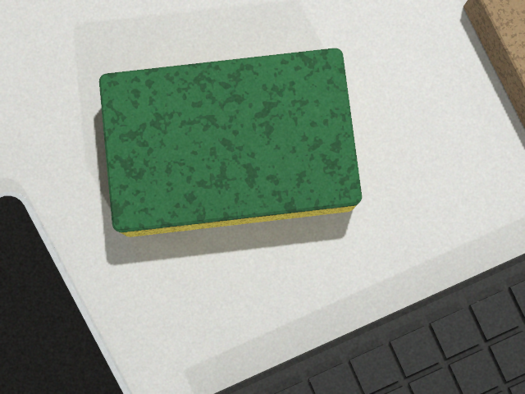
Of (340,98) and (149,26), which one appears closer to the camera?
(340,98)

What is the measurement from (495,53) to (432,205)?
75 mm

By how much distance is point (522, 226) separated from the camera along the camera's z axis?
37.0cm

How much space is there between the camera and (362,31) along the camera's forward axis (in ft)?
1.251

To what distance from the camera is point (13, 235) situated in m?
0.360

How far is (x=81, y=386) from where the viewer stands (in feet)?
1.153

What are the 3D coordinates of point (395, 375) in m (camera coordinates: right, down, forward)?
(0.056, 0.076, 0.344)

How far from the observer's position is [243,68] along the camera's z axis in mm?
349

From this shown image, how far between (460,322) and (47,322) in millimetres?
179

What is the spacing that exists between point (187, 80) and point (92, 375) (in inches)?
5.26

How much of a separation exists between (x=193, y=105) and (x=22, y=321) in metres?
0.120

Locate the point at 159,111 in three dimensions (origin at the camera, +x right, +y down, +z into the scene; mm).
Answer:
(-44, -37, 346)

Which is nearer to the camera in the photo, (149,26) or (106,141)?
(106,141)

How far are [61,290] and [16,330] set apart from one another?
26 millimetres

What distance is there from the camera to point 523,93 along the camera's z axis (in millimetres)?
360

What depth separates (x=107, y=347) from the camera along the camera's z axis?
35.9 centimetres

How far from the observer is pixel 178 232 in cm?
36.9

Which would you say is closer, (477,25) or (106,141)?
(106,141)

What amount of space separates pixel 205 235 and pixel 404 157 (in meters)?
0.098

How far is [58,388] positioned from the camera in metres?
0.351

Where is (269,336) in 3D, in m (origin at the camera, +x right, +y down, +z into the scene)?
(0.003, 0.062, 0.363)
